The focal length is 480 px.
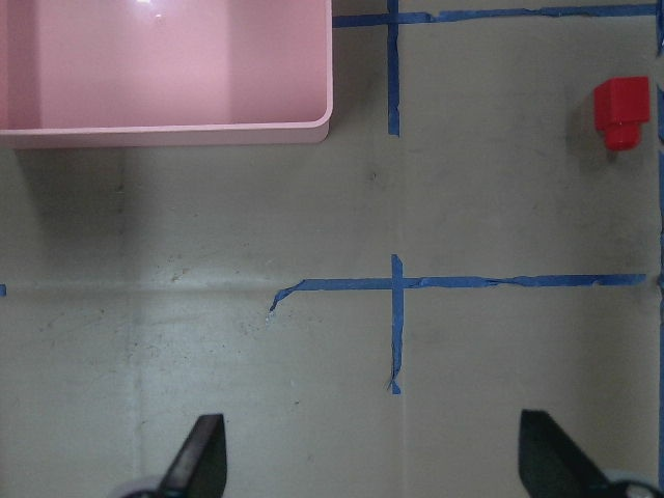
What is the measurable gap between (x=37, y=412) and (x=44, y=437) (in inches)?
0.98

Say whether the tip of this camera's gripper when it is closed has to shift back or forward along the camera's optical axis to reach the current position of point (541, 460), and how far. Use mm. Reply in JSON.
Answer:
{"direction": "back", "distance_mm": 30}

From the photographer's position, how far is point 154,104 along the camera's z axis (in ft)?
1.46

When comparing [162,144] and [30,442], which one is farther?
[30,442]

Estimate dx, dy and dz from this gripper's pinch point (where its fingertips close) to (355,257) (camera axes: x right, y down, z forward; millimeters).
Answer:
(8, -50, 281)

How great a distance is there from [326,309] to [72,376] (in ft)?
0.83

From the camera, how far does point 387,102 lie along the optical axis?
43.4cm

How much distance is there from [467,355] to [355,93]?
25.8 centimetres

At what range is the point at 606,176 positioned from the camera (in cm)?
42.7

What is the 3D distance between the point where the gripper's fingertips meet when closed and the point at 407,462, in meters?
0.32

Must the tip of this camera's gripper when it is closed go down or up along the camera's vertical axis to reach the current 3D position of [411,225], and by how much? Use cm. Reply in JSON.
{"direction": "up", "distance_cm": 7.9}

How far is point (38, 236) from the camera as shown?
1.497ft

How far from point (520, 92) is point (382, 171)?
14.0 centimetres

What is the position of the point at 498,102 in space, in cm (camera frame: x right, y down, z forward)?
(14.6, -13.1, 42.9)

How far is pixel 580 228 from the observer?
430 millimetres

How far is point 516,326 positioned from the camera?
43.6cm

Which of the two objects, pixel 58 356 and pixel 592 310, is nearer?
pixel 592 310

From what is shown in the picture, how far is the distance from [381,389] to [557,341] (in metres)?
0.17

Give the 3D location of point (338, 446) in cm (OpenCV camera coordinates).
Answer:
(0.4, 18.3, 44.8)

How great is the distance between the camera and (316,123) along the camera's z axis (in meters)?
0.34

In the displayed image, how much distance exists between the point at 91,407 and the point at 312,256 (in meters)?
0.26

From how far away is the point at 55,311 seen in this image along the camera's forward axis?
458 mm

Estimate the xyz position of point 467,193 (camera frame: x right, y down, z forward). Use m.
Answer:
(0.120, -0.050, 0.434)

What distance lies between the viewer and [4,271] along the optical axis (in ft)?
1.51
